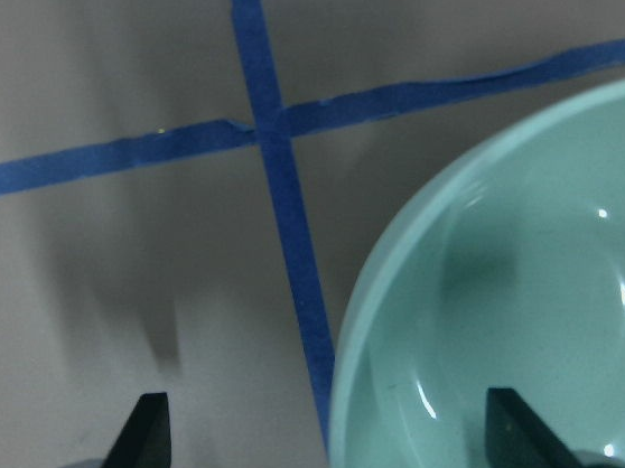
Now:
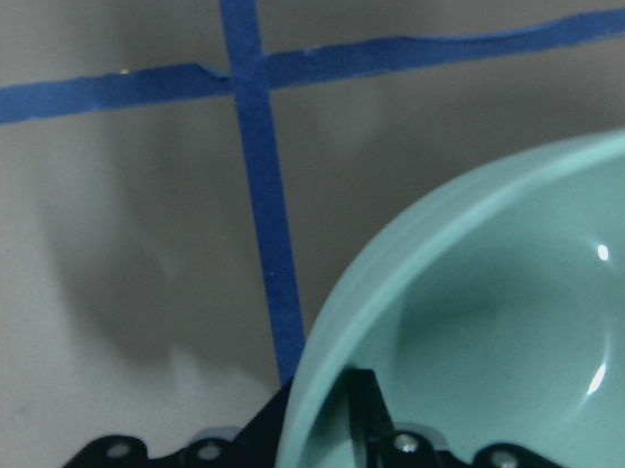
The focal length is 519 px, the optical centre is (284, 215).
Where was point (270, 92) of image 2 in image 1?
[291, 140]
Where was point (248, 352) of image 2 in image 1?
[283, 375]
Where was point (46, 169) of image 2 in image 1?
[96, 221]
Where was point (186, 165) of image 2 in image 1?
[219, 209]
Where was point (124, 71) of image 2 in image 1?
[161, 130]
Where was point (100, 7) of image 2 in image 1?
[137, 76]
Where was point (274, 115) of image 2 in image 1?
[296, 160]
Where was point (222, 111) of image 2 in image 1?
[249, 159]
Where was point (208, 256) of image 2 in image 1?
[243, 290]
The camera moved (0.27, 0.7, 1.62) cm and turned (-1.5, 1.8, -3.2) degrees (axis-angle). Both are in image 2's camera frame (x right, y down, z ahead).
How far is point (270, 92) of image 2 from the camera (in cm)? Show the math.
Match in image 1: (291, 140)
Lens distortion: small
Without the rotation = (291, 140) rotated by (1.5, -1.8, 3.2) degrees = (279, 126)
Disparity in y = 126 - 92 = 34 px
Pixels from centre = 126 - 215 = -89 px
Depth = (focal length * move down - pixels from centre * move ahead) / disparity = (519 * 0.7 - (-89) * 1.62) / 34 = (363.3 - (-144.18)) / 34 = 507.48 / 34 = 14.9 cm
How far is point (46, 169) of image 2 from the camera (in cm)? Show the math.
Match in image 1: (96, 221)
Lens distortion: small
Without the rotation = (96, 221) rotated by (1.5, -1.8, 3.2) degrees = (78, 196)
Disparity in x = 78 - 46 = 32 px
Pixels from centre = 78 - 284 = -206 px
Depth = (focal length * move right - pixels from centre * move ahead) / disparity = (519 * 0.27 - (-206) * 1.62) / 32 = (140.13 - (-333.72)) / 32 = 473.85 / 32 = 14.8 cm
